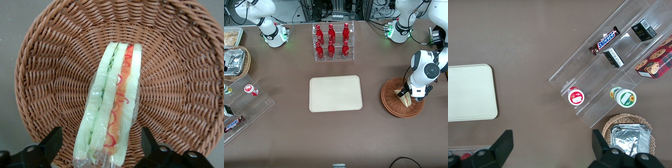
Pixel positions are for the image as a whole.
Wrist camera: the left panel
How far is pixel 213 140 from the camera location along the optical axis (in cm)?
18.2

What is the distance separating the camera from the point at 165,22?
18.1cm

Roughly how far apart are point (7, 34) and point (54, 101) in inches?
5.49

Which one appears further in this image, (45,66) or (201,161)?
(45,66)

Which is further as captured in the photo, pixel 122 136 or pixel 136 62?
pixel 136 62

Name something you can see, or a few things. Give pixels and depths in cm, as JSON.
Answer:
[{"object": "sandwich", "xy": [112, 105], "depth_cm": 13.7}]

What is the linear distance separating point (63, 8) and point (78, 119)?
0.559 feet

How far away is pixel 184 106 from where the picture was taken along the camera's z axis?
0.220 metres

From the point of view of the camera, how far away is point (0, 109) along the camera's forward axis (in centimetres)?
26.2

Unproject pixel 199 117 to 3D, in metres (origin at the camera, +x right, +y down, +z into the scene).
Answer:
(0.127, 0.047, 0.198)

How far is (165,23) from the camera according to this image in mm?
182

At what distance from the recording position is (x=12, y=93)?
9.94 inches

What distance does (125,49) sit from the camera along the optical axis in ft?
0.572

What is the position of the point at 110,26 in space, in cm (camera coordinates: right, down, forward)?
(-0.3, -9.0, 20.4)

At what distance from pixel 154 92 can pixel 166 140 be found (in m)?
0.084

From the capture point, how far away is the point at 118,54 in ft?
0.558

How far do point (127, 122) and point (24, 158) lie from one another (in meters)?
0.087
